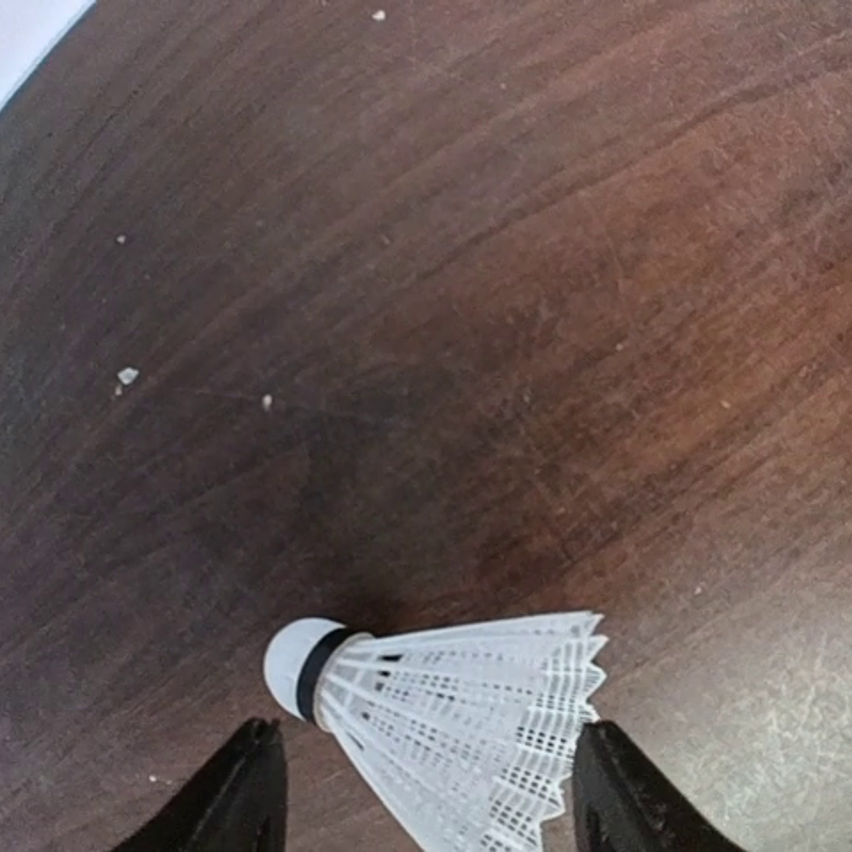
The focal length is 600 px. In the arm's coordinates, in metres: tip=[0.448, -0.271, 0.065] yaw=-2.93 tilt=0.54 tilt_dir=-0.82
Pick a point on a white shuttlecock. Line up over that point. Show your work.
White shuttlecock: pixel (457, 719)
Spot straight below the gripper: (453, 718)
Error right in the picture ≈ 0.001 m
Error up in the picture ≈ 0.000 m
Picture right, in the arm's axes = (cos(yaw), sin(yaw)) = (cos(-2.93), sin(-2.93)) = (-0.978, -0.210)
Picture up, in the arm's axes = (-sin(yaw), cos(yaw)) = (0.210, -0.978)
Move = error right × picture right + error up × picture up = 0.001 × (-0.978, -0.210) + 0.000 × (0.210, -0.978) = (-0.001, 0.000) m
Goal = tip + move = (0.448, -0.271) + (-0.001, 0.000) = (0.447, -0.271) m
Length of the move = √((-0.001)² + 0.000²) = 0.001 m
Already lined up (within 0.02 m)? 0.001 < 0.02, so yes
